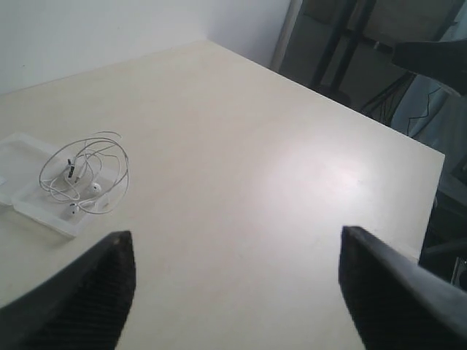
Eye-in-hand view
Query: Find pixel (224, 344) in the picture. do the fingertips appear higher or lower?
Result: The fingertips are higher in the picture.
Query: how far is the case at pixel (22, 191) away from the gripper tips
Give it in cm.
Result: I estimate 43.5 centimetres.
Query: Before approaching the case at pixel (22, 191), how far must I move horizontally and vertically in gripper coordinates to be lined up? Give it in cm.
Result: Move 26.9 centimetres left and 12.9 centimetres down.
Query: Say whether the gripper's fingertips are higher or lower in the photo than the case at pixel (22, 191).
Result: The gripper's fingertips are lower in the photo.
